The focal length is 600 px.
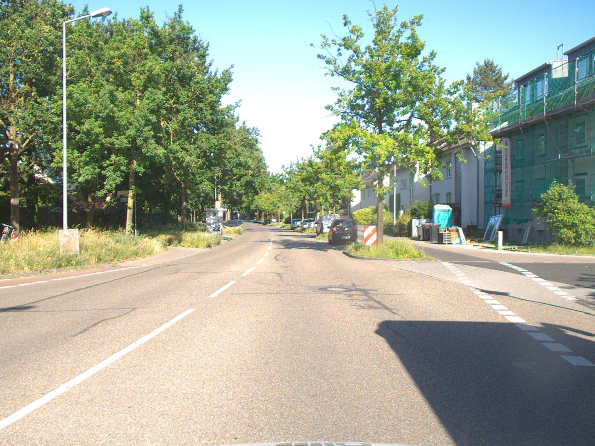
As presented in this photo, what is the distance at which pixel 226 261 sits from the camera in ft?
73.3

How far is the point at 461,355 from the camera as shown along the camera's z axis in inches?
278

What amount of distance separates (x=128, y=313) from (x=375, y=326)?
413 centimetres

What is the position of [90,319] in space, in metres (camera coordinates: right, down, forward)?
(-3.27, 1.45, 9.46)

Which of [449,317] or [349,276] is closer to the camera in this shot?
[449,317]

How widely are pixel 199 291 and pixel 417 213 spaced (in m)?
35.7

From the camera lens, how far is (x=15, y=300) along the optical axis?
1200cm

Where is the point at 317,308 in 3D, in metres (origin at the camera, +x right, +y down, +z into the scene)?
(0.35, 1.42, 10.50)

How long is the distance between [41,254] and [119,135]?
7642mm

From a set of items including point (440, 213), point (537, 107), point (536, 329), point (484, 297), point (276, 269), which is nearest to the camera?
point (536, 329)

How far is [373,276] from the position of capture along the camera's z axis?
53.4ft

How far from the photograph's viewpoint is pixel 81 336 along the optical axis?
8.03m

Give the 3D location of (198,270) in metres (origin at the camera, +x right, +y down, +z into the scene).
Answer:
(-2.99, 1.37, 18.03)

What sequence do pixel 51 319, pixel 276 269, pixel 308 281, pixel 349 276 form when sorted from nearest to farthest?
pixel 51 319, pixel 308 281, pixel 349 276, pixel 276 269

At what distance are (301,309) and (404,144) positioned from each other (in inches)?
604

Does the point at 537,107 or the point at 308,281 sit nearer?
the point at 308,281

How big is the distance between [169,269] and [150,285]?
490cm

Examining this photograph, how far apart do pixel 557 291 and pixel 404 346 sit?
273 inches

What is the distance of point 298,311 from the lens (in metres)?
10.1

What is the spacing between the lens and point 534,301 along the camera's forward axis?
39.0ft

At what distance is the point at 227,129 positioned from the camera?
1458 inches

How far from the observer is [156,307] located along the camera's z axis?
10.5m

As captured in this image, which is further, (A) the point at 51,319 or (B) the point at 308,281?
(B) the point at 308,281
